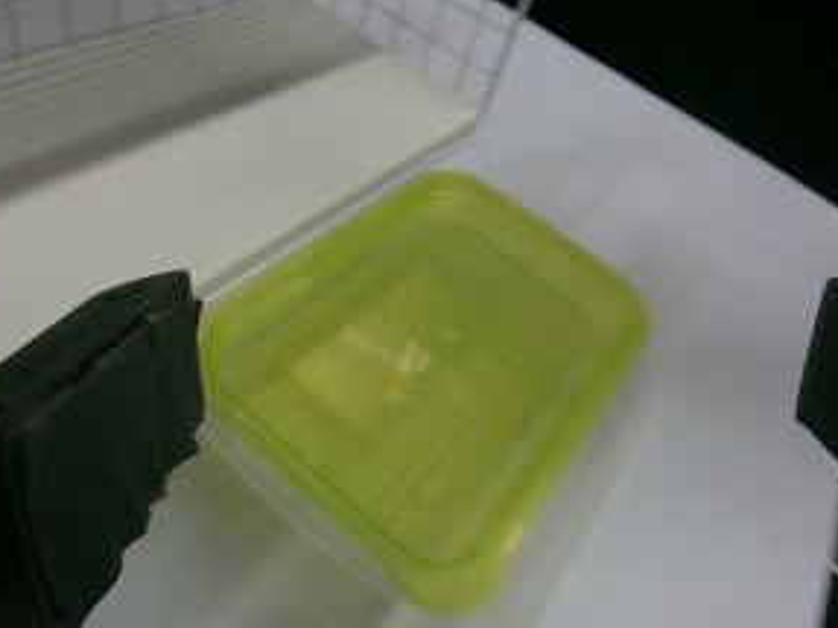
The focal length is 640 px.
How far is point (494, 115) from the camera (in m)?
0.412
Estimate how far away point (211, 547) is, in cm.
19.3
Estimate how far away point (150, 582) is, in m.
0.181
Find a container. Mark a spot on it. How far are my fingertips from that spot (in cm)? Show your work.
Where the fingertips would meet: at (495, 320), depth ≈ 11.4 cm
Container: at (421, 381), depth ≈ 25.1 cm
Forward = object depth − fingertip depth = 25.1 − 11.4 = 13.7 cm
Right of the fingertips ≈ -1.7 cm
Down from the fingertips ≈ 3.3 cm
Total distance = √(forward² + right² + down²) = √(13.7² + (-1.7)² + 3.3²) = 14.2 cm
